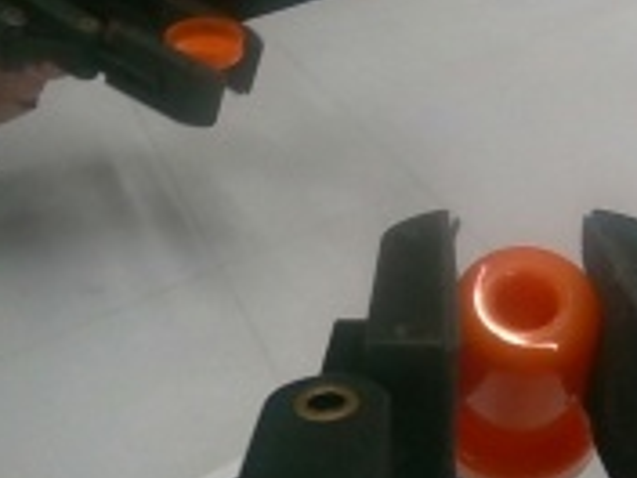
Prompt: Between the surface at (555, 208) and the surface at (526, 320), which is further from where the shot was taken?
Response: surface at (555, 208)

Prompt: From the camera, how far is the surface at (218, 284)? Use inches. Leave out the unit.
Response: 12.5

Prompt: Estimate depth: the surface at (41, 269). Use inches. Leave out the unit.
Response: 14.0

